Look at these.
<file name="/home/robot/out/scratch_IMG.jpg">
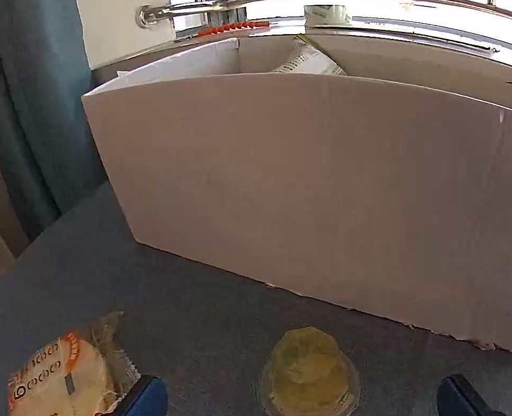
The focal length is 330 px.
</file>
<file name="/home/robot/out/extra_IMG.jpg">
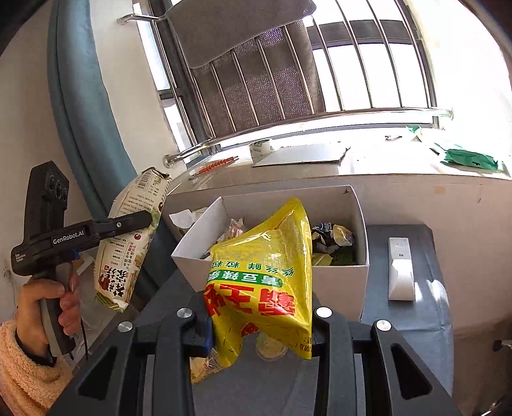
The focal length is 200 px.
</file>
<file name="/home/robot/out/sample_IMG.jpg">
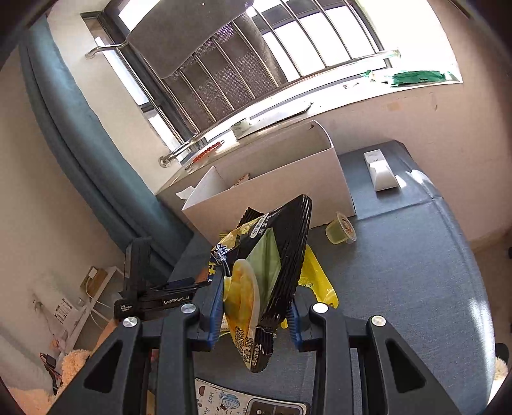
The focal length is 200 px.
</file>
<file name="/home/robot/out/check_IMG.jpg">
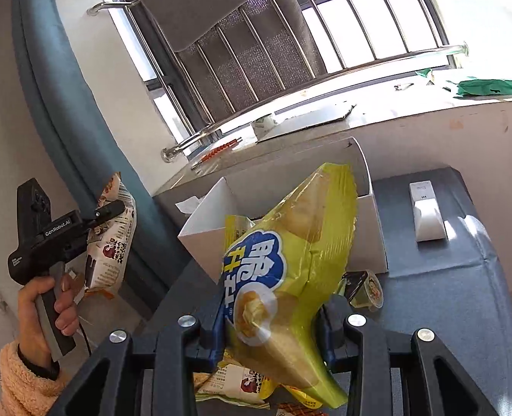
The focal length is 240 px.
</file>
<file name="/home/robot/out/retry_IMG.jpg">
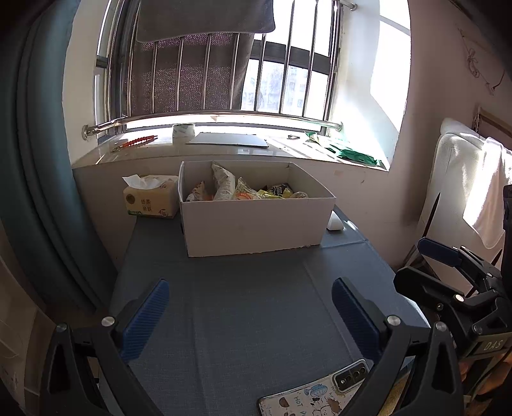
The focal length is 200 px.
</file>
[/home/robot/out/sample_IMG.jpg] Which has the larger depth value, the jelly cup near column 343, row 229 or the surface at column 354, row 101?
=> The surface at column 354, row 101, by depth.
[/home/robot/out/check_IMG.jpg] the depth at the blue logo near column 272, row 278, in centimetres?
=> It's 8.0 cm away.
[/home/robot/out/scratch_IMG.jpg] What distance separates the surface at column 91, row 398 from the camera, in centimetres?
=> About 12.2 cm from the camera.
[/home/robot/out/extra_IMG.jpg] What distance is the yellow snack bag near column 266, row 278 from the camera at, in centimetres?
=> 8.4 cm.
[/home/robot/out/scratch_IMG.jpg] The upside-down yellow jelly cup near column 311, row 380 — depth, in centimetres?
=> Approximately 12.6 cm.
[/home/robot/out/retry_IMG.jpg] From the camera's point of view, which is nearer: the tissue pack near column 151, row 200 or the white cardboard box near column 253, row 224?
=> The white cardboard box, by the look of it.
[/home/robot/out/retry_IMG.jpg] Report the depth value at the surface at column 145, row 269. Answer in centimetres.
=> It's roughly 31.6 cm from the lens.
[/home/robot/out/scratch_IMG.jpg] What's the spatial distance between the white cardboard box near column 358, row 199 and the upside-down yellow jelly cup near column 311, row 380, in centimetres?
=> Close to 8.0 cm.
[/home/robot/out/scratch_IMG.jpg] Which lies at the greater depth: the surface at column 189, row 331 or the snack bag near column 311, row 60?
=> That's the snack bag near column 311, row 60.
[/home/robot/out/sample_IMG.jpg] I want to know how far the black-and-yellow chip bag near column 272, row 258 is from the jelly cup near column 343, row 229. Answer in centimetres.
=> Looks like 17.9 cm.
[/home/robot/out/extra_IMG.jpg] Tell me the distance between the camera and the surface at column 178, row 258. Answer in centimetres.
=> Maybe 29.1 cm.
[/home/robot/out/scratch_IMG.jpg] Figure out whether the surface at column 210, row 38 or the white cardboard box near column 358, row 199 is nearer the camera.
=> Looks like the white cardboard box near column 358, row 199.
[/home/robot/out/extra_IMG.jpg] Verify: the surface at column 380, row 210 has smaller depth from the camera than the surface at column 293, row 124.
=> yes
